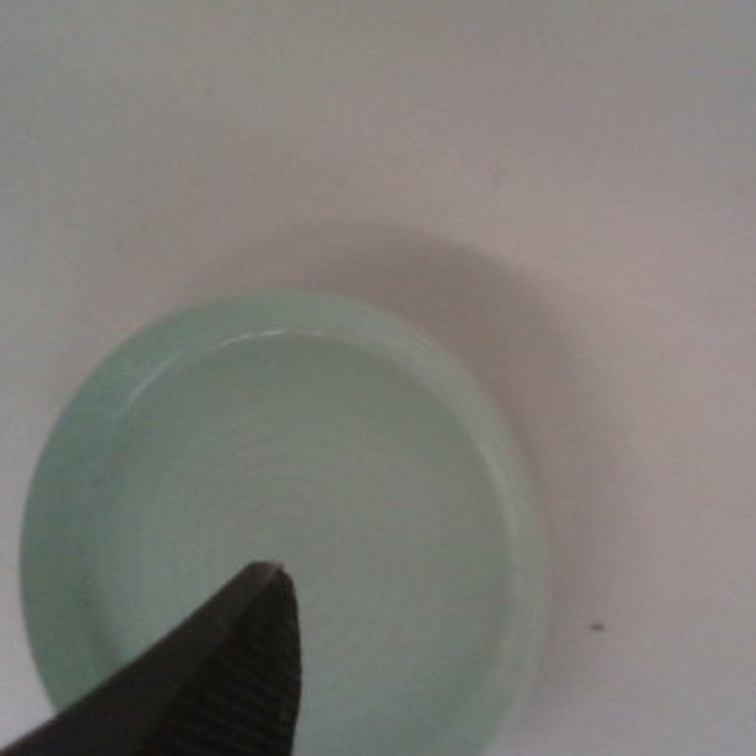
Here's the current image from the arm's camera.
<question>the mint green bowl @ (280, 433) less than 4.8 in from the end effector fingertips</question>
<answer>No</answer>
